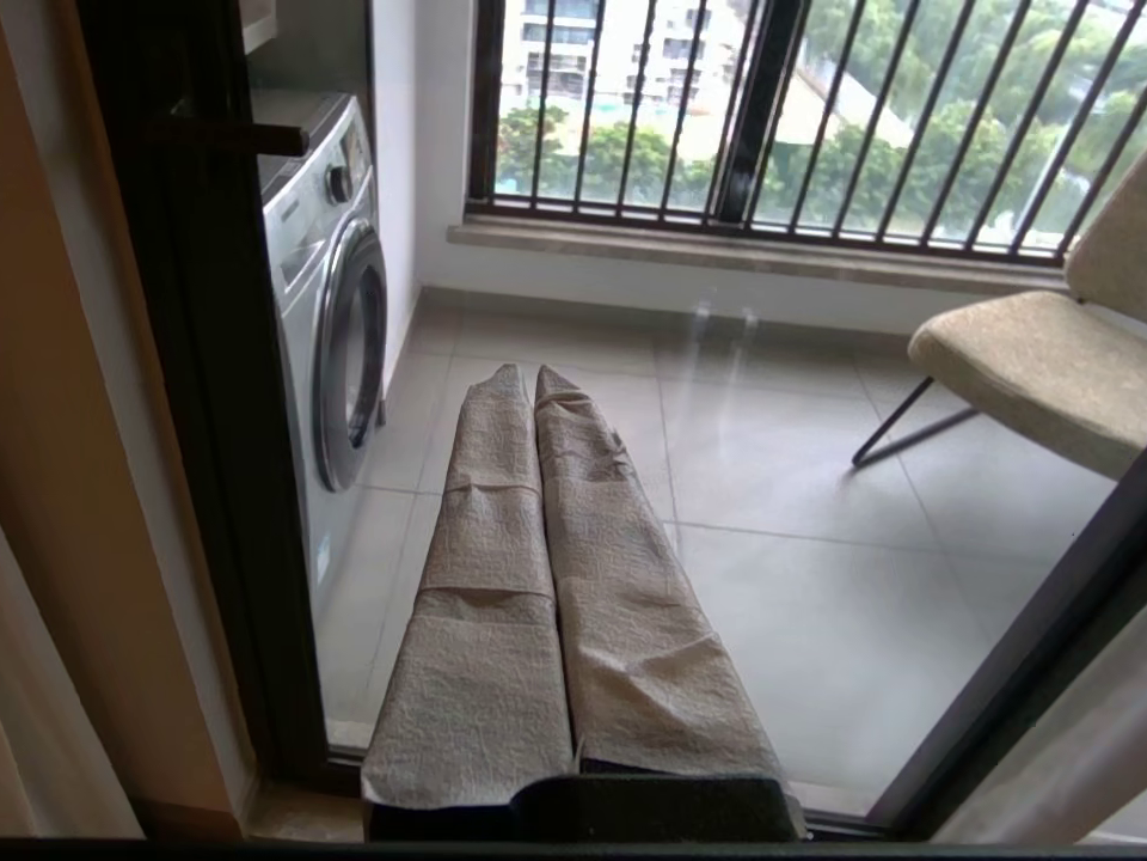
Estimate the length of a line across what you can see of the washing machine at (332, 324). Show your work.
Physical size: about 75.5 cm
Opposite edges: (307, 94), (354, 515)
Apparent size = sqrt((354 - 307)^2 + (515 - 94)^2) = 424 px
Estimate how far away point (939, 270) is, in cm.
193.9
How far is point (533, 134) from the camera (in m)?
1.952
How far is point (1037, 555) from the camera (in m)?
1.586
